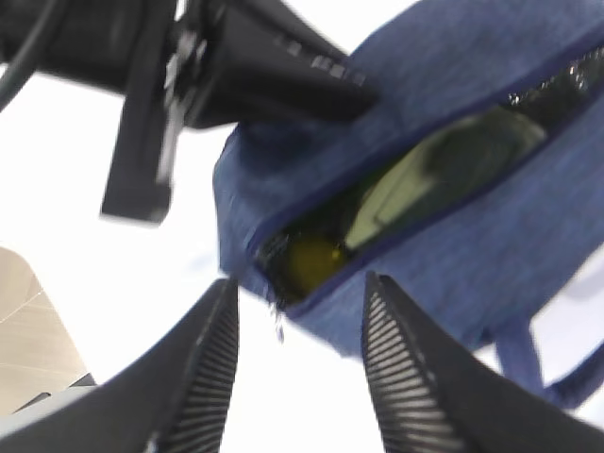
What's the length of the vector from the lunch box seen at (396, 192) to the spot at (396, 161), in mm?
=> 12
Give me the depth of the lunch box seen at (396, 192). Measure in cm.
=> 18.5
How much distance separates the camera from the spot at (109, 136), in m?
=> 0.433
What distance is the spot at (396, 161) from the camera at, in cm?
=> 18.3
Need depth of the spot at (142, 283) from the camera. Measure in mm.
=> 384
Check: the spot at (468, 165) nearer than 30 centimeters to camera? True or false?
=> true
